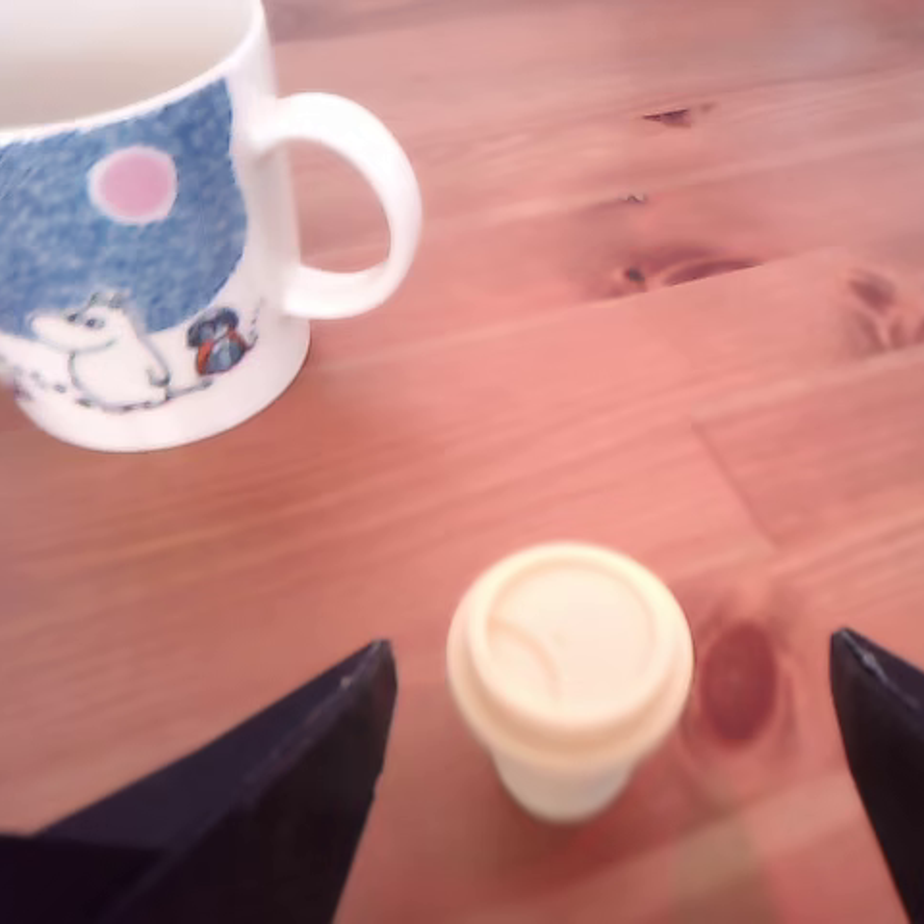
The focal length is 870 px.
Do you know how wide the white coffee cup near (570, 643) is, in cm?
3.6 cm
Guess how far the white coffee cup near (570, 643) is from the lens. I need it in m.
0.130 m
